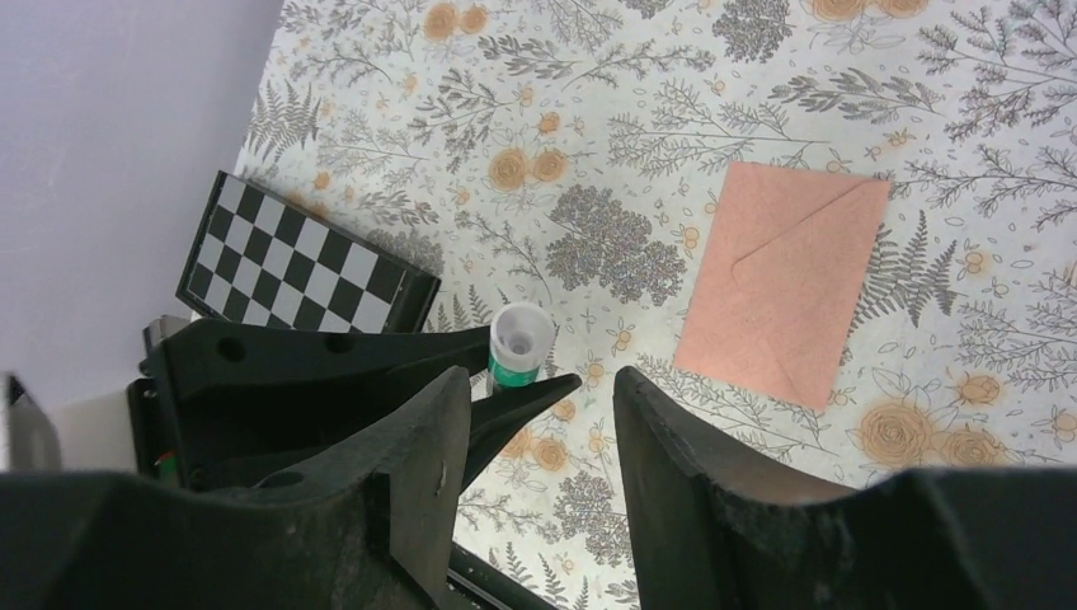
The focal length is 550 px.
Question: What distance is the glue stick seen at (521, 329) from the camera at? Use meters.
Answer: 0.17 m

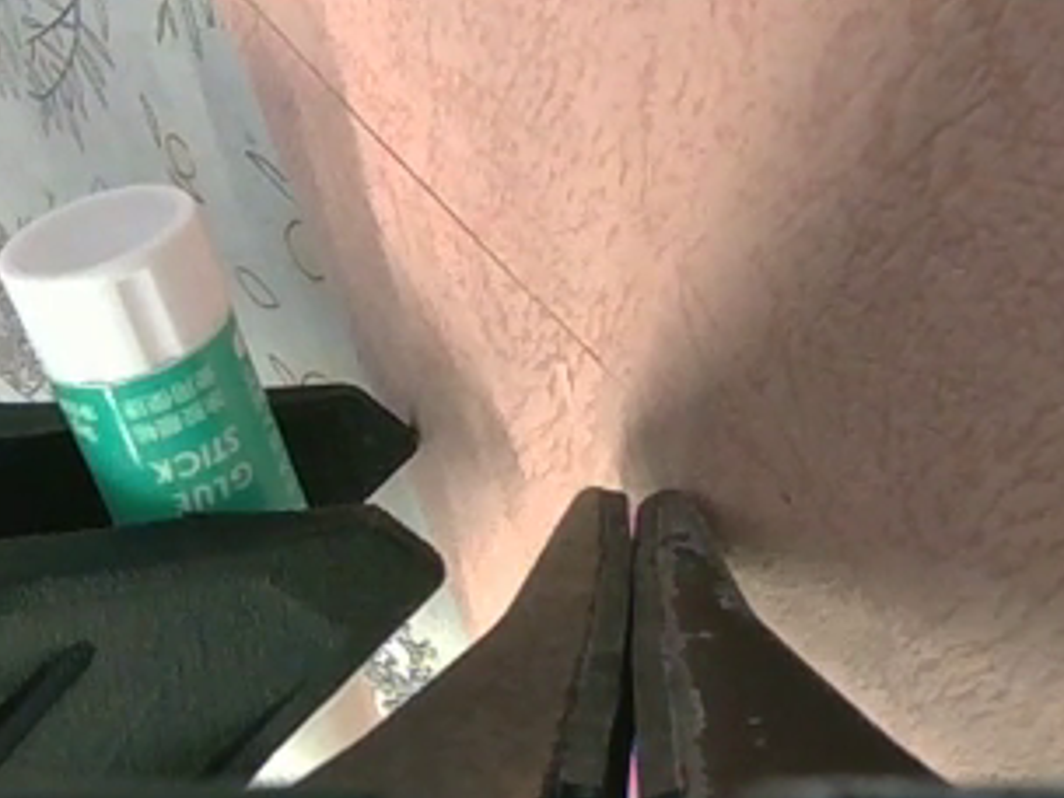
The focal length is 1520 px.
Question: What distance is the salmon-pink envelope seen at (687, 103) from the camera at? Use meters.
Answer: 0.12 m

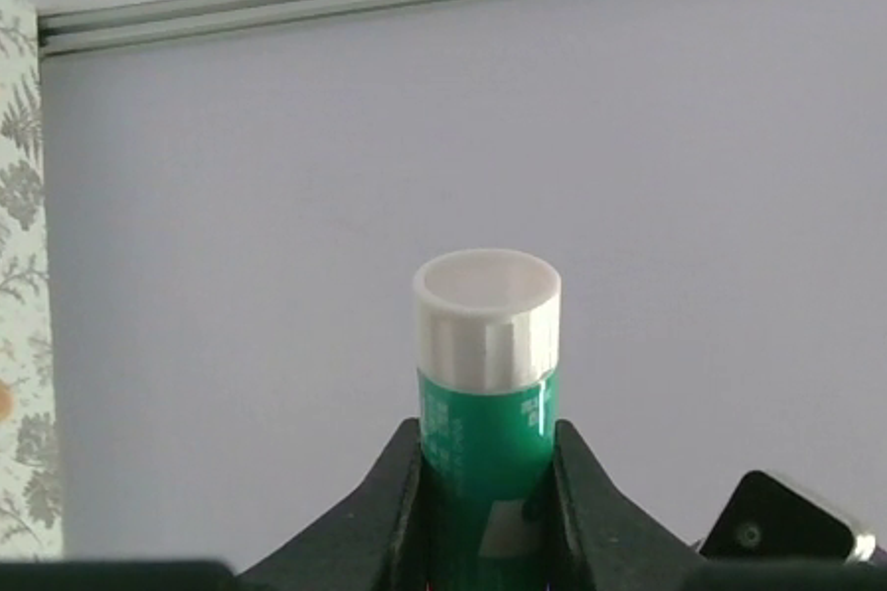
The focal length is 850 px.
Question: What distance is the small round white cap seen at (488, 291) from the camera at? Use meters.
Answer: 0.11 m

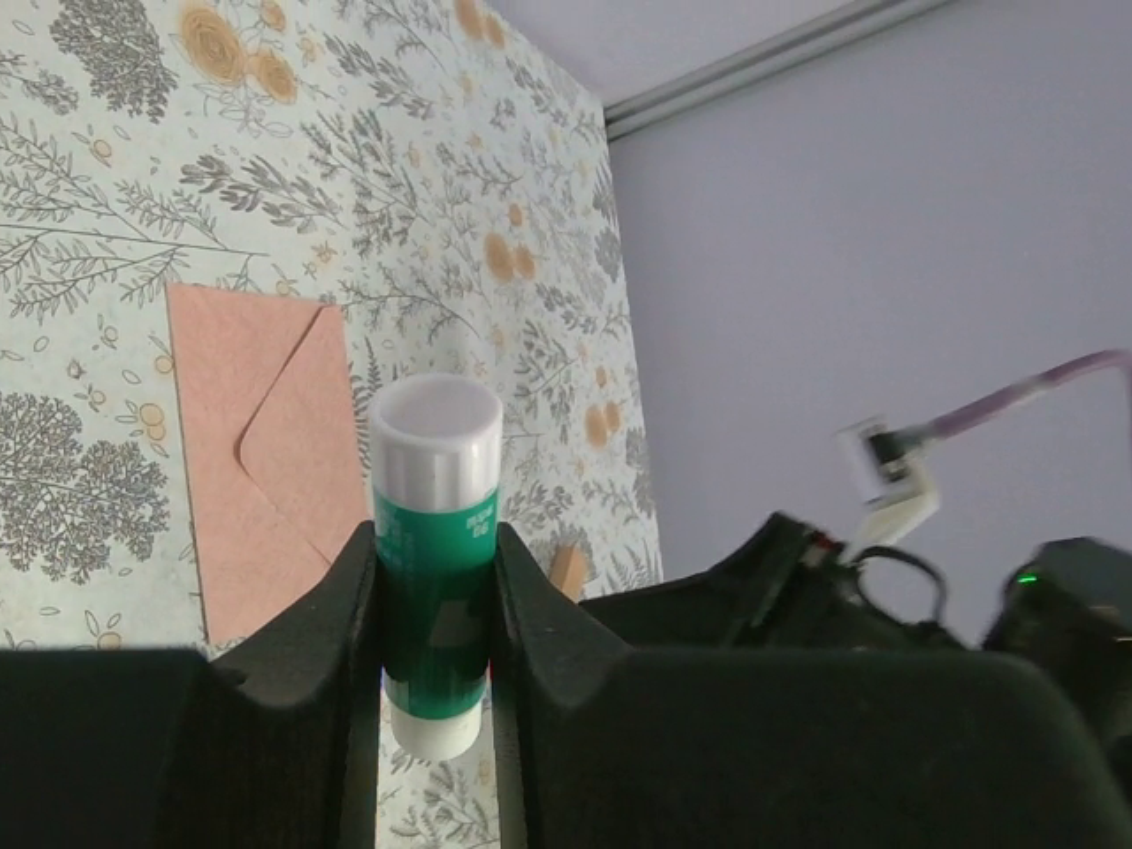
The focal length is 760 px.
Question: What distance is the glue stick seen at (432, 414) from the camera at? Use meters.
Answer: 0.11 m

